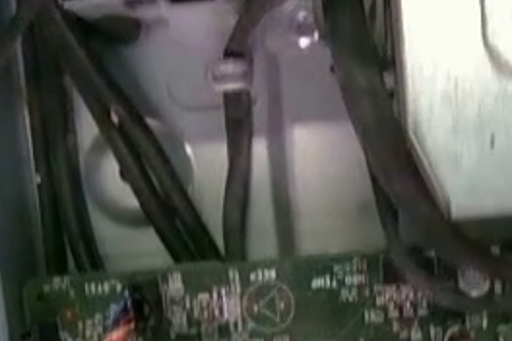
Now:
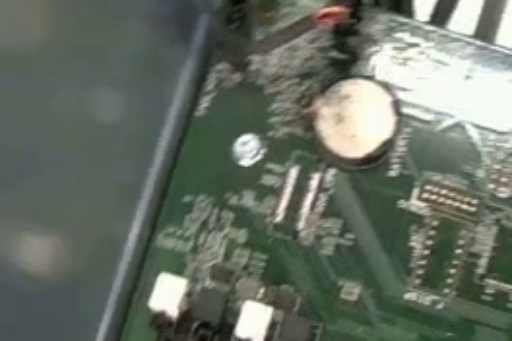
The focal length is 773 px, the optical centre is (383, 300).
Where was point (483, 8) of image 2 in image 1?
[274, 200]
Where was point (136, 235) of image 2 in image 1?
out of view
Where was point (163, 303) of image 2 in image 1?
out of view
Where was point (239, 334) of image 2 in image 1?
out of view
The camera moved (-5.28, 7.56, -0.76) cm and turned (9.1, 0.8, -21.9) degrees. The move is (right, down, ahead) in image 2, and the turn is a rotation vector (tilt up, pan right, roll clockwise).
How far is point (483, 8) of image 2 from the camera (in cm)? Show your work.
In image 1: (274, 200)
Lens distortion: small
Corrected for the turn = (274, 200) rotated by (-9.1, -0.8, 21.9) degrees = (286, 285)
Shift in y = 285 - 8 = 277 px
Pixels from centre = 285 - 300 = -15 px
Depth = (focal length * move down - pixels from centre * move ahead) / shift = (773 * 7.56 - (-15) * (-0.76)) / 277 = (5843.88 - 11.4) / 277 = 5832.48 / 277 = 21.1 cm
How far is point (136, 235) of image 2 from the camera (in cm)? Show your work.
In image 1: out of view, so can't triangulate
Estimated depth: about 18.5 cm
